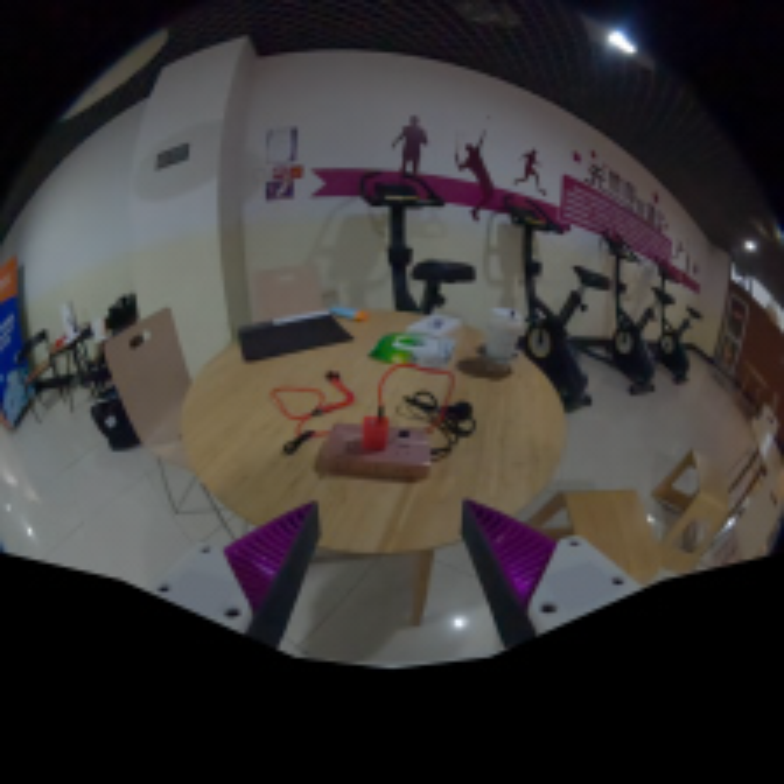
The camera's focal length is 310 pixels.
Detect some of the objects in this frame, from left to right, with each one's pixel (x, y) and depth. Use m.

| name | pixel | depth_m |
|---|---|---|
| wooden chair | [148, 369] | 0.892 |
| black mat | [260, 341] | 0.820 |
| wooden chair | [285, 292] | 1.581 |
| red plug adapter | [376, 435] | 0.444 |
| green plastic packet | [397, 348] | 0.756 |
| pink power strip | [407, 453] | 0.457 |
| black cable | [456, 425] | 0.542 |
| white cup | [502, 327] | 0.674 |
| wooden chair | [614, 523] | 0.696 |

